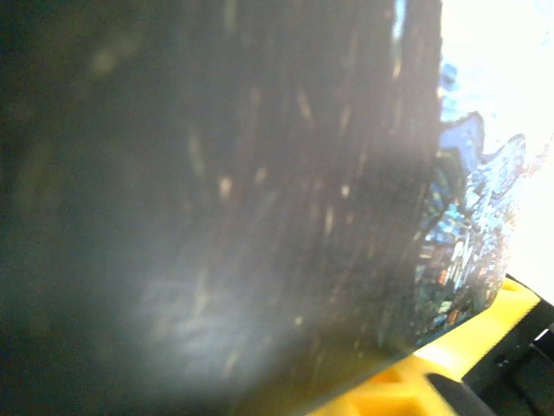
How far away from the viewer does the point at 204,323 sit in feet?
0.15

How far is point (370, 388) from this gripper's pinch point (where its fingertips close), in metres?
0.04

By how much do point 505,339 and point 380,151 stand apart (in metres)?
0.14

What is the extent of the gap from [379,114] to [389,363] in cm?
4.9

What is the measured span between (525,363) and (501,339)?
2.5 centimetres

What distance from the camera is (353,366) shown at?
0.06 meters

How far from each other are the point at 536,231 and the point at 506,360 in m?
0.48

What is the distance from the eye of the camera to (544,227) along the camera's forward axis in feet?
1.69

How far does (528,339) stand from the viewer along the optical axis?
14.7 centimetres

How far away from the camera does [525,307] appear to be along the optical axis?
136mm

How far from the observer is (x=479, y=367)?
14.6cm

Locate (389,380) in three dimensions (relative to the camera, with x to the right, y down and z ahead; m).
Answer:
(0.022, 0.033, 0.064)

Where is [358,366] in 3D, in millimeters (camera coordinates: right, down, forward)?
(16, 29, 62)

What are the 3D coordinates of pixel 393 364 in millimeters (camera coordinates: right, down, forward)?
(24, 31, 68)

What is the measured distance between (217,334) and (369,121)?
0.123 ft

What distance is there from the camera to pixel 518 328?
0.14 meters

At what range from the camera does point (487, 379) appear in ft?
0.50

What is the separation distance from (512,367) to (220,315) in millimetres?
169

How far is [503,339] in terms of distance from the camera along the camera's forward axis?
0.14 metres
